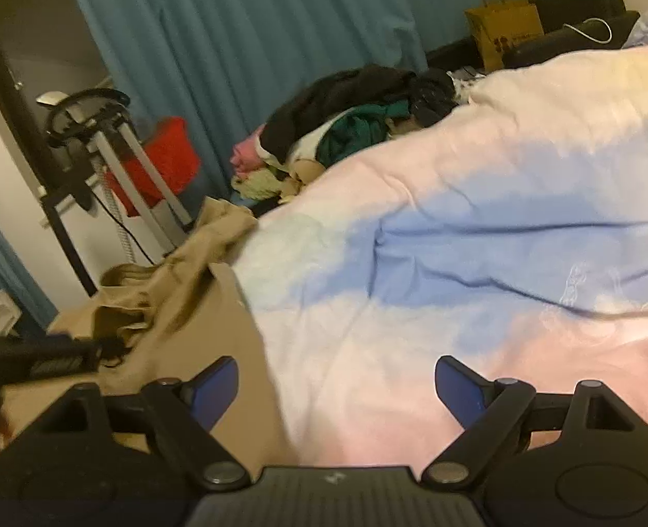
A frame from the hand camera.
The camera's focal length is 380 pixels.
Prompt: Can you tell how far the spot at pixel (412, 520) is from the camera? Use millimeters.
Response: 45 mm

Prompt: Pick the farther one: the spot at pixel (352, 45) or the spot at pixel (615, 315).
Response: The spot at pixel (352, 45)

Prompt: What is the distance between the camera and the spot at pixel (319, 116)? Use millimeters.
Response: 1043 mm

